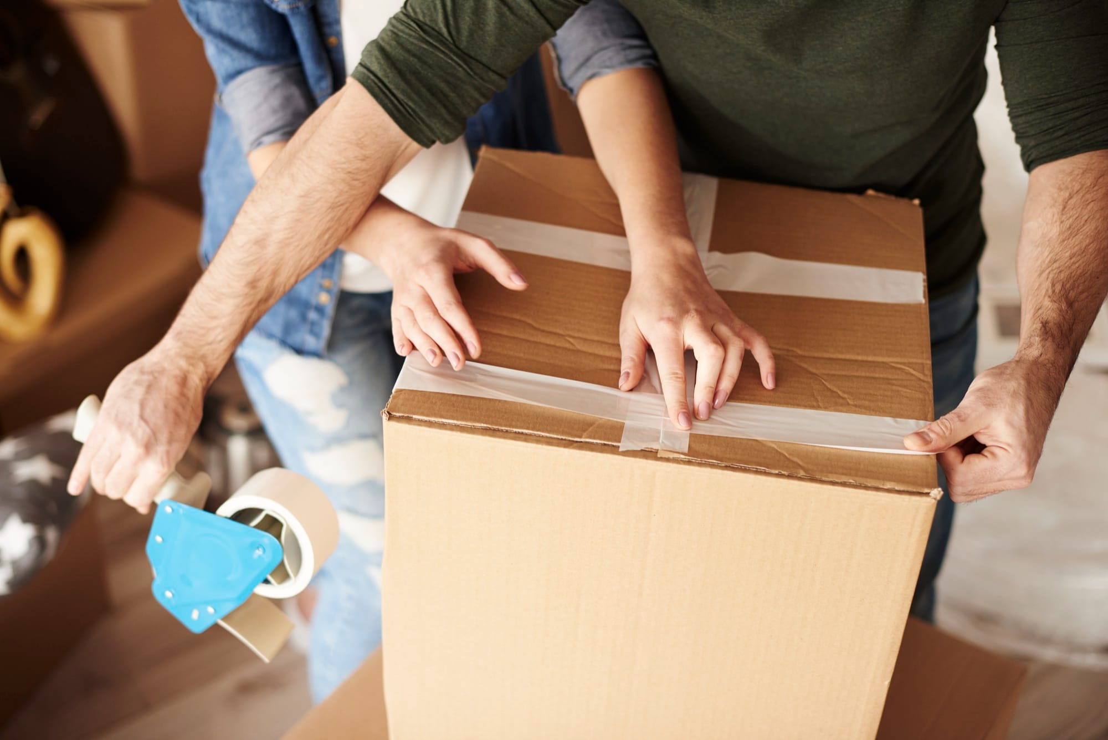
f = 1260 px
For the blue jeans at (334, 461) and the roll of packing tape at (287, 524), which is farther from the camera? Probably the blue jeans.
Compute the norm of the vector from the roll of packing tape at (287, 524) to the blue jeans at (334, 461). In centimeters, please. About 35.1 cm.
